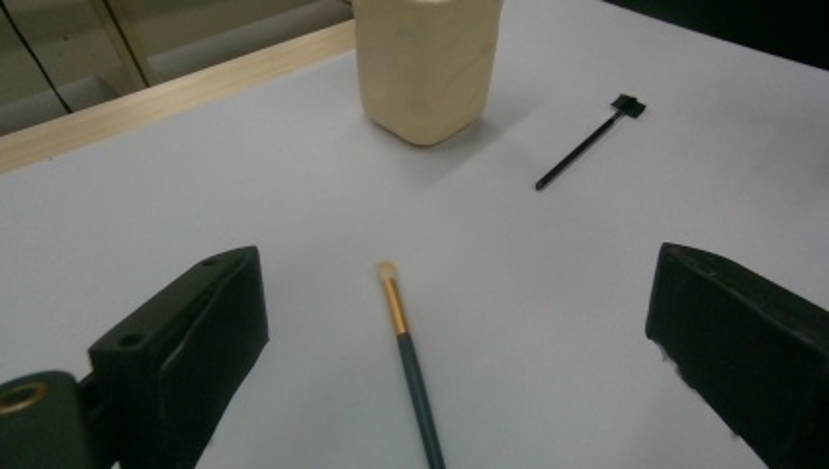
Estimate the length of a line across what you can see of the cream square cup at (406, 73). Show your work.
Actual size ≈ 9.8 cm
Opposite edges: (358, 73), (491, 73)
Apparent size = 491 − 358 = 133 px
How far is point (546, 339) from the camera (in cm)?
22.3
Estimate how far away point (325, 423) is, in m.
0.19
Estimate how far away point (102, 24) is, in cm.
114.4
